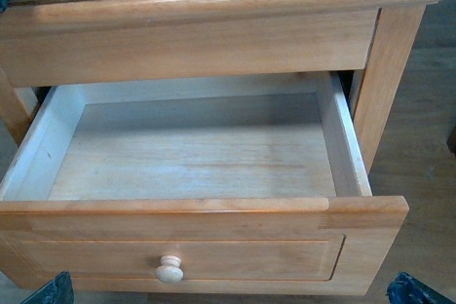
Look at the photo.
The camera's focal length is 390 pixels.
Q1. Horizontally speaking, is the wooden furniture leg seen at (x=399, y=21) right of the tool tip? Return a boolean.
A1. true

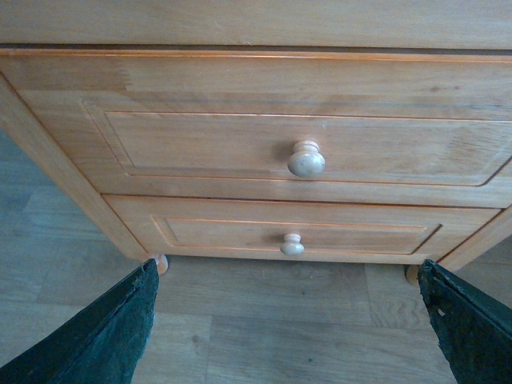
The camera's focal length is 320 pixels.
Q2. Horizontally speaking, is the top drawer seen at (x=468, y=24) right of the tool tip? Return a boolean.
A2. true

